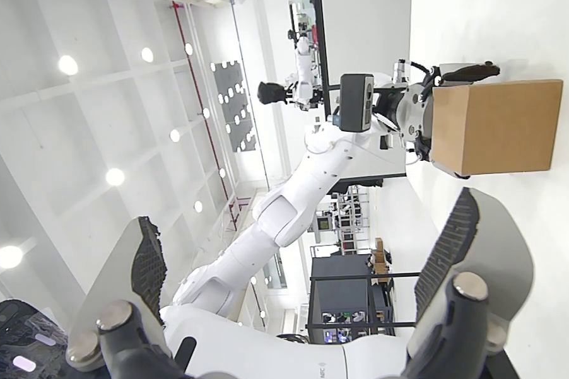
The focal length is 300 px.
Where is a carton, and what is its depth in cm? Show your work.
Pixel: (499, 125)
Opposite edges: (495, 82), (500, 173)
Apparent size = √((500 - 495)² + (173 - 82)²) = 91 px
Physical size ≈ 8.4 cm
Distance from the camera = focal length × physical size / apparent size = 300 × 8.4 / 91 = 27.7 cm
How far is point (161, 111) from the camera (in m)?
5.535
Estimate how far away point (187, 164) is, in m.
6.216
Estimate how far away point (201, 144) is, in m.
6.760
